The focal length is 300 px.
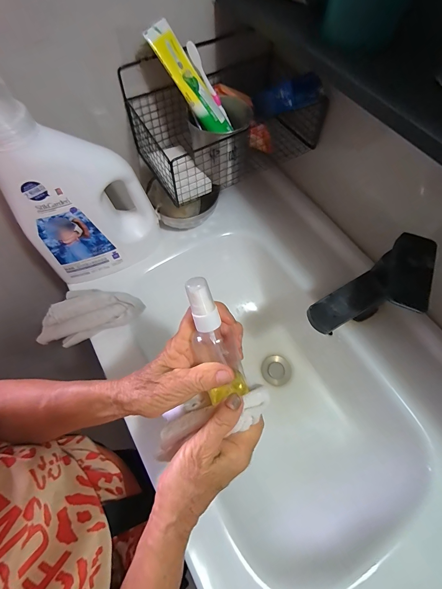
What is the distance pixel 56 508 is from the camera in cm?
28.4

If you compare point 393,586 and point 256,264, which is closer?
point 393,586

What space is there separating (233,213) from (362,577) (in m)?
0.55

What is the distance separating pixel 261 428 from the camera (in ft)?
0.95

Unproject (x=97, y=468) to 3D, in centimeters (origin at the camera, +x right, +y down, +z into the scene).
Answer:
(-15.5, 21.9, 37.3)

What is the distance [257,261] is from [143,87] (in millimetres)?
338

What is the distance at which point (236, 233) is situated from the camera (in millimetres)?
572

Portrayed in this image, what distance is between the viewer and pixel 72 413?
28.9cm

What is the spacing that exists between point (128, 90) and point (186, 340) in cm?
38.8

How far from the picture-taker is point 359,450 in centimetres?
45.7

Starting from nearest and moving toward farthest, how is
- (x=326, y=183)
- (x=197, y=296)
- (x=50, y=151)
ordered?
(x=197, y=296), (x=50, y=151), (x=326, y=183)

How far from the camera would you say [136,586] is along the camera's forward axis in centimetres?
24.1

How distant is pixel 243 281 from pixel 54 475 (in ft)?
1.37

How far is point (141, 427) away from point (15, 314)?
18.13 inches

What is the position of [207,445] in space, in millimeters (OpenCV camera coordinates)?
(-12, 129, 253)

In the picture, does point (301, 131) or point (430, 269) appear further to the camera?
point (301, 131)

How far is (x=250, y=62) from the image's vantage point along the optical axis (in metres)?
0.49

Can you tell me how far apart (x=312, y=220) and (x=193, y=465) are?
488mm

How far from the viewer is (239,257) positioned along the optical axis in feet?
1.91

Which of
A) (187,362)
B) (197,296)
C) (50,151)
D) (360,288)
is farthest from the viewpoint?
(360,288)

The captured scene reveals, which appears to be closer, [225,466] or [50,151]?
[225,466]

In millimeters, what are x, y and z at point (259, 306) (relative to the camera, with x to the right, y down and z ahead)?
(78, 24, 601)

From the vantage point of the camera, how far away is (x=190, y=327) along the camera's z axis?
268 mm
